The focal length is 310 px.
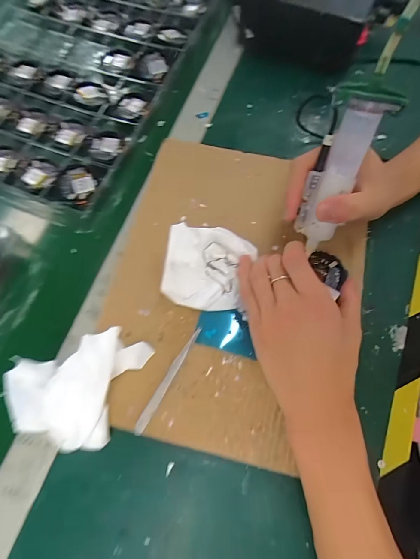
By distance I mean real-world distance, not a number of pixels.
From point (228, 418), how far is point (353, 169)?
0.774 ft

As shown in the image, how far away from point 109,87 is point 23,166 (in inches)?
6.55

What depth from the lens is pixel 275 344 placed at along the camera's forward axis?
263mm

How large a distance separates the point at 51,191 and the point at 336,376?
0.36 m

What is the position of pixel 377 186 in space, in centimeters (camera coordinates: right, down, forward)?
(14.8, -8.2, 27.8)

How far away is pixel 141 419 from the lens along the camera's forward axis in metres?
0.27

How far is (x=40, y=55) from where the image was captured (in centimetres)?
45.9

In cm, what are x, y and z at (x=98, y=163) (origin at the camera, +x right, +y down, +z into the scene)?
(-13.5, -13.8, 37.2)

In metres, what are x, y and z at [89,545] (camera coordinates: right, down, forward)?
(-0.102, 0.226, 0.246)

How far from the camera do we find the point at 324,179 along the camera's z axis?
0.856 feet

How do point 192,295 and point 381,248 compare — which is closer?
point 192,295

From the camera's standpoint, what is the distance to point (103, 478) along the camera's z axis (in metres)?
0.26

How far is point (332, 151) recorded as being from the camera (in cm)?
25.2

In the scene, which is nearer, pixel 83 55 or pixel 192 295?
pixel 192 295

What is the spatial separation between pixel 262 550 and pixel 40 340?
13.66 inches

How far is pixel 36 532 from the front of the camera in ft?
0.81

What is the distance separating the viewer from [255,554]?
0.799ft

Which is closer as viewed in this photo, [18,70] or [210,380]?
[210,380]

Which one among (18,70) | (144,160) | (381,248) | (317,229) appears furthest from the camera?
(18,70)

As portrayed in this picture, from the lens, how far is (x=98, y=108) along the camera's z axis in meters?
0.41

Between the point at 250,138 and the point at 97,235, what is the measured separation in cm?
23.2

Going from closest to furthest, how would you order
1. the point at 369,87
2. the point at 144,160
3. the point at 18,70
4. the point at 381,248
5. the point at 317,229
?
1. the point at 369,87
2. the point at 317,229
3. the point at 381,248
4. the point at 144,160
5. the point at 18,70

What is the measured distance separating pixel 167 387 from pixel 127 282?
11.6 centimetres
